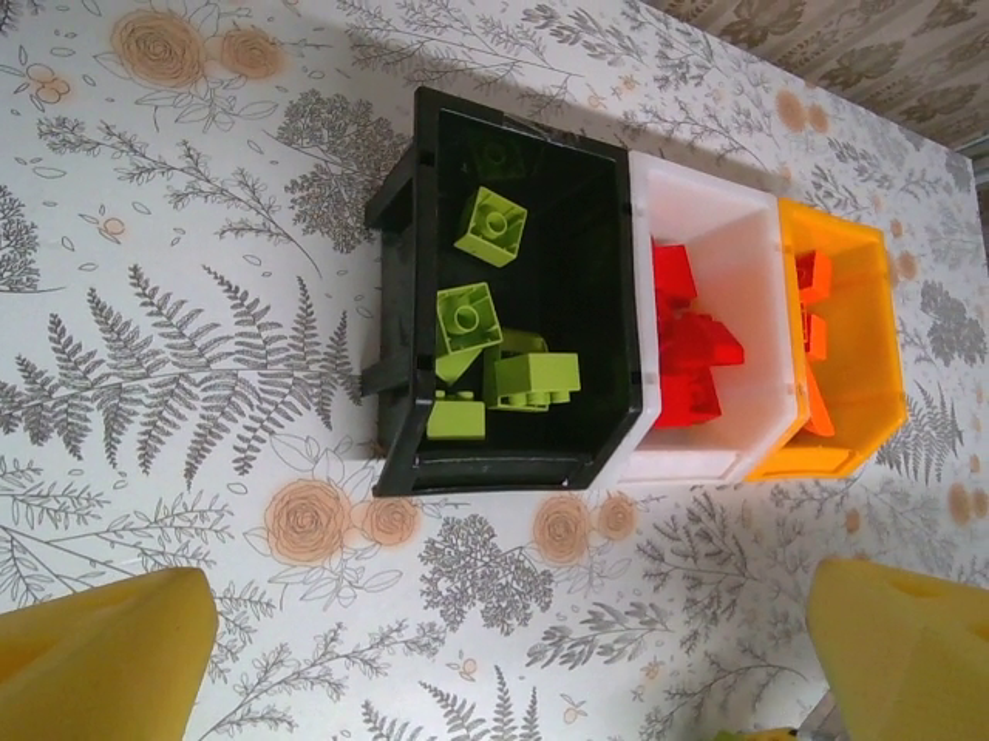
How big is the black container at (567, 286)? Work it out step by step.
Real size: about 18.5 cm
Opposite edges: (491, 109), (505, 488)
Size in pixels = sqrt((505 - 491)^2 + (488 - 109)^2) = 379 px
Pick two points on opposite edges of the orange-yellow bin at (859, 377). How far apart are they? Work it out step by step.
Real size: about 18.1 cm
Opposite edges: (824, 476), (852, 223)
Size in pixels = sqrt((852 - 824)^2 + (476 - 223)^2) = 255 px
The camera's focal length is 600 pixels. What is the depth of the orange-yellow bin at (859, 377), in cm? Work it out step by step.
Distance = focal length * real size / size in pixels = 600 * 18.1 / 255 = 42.6 cm
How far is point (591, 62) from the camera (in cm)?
42.6
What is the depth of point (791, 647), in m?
0.437
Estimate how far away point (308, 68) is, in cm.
32.2
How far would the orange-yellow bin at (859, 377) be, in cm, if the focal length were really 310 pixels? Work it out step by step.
Distance = focal length * real size / size in pixels = 310 * 18.1 / 255 = 22.0 cm
